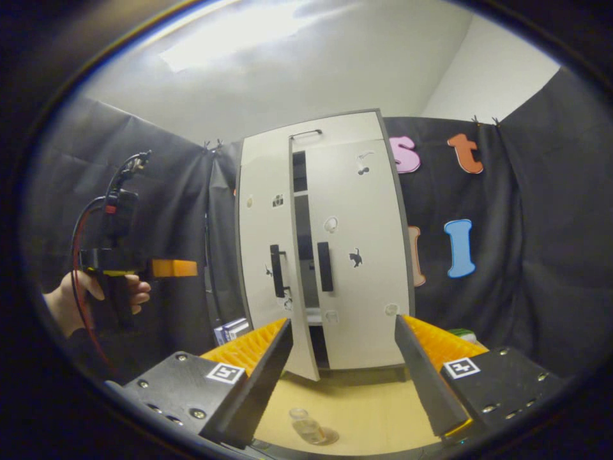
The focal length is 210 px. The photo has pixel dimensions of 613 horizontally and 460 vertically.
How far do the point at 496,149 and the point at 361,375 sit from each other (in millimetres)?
1503

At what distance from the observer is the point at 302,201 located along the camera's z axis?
69.1 centimetres

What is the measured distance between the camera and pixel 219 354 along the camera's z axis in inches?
3.52

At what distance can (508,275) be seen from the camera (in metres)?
0.661

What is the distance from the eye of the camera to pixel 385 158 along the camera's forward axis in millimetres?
544

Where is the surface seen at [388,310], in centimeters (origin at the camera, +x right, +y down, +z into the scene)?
(22.4, 26.1, 50.1)

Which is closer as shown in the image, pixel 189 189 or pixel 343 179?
pixel 343 179

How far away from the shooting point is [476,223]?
2.468 feet

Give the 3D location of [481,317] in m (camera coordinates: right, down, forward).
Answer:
(0.908, 0.539, 0.691)

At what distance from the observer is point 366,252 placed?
0.534 metres

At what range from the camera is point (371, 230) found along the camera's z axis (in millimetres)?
535

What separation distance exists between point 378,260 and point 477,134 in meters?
1.128

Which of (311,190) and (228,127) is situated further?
(228,127)

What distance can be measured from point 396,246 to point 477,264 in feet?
2.104

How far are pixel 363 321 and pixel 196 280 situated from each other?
86.3 cm

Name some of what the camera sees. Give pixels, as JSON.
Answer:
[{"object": "black curtain", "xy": [536, 255]}, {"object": "clear bottle", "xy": [308, 426]}]

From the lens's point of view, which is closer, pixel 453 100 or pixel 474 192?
pixel 474 192

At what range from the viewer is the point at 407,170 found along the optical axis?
2.849 ft
